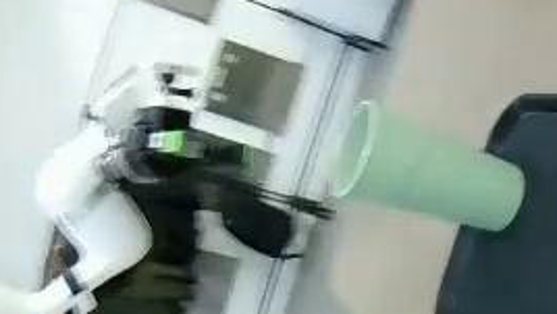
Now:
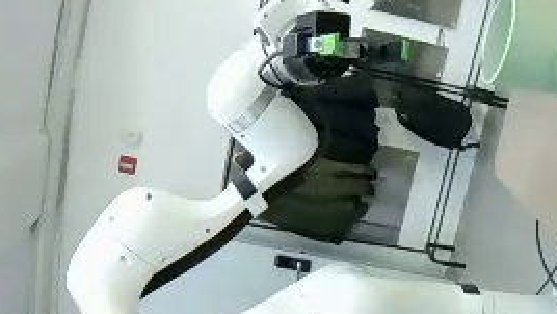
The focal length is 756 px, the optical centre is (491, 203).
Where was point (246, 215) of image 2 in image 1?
[73, 311]
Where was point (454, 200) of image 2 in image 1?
[274, 310]
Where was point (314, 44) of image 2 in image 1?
[155, 140]
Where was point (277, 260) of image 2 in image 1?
out of view
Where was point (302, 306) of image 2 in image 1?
out of view
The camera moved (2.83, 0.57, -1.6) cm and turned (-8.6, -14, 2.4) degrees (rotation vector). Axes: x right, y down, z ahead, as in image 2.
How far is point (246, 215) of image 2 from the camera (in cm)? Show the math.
Match in image 1: (73, 311)
Lens distortion: too large to triangulate
Depth ≈ 104.6 cm
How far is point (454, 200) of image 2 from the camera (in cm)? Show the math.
Match in image 1: (274, 310)
Lens distortion: too large to triangulate
Depth ≈ 455.8 cm
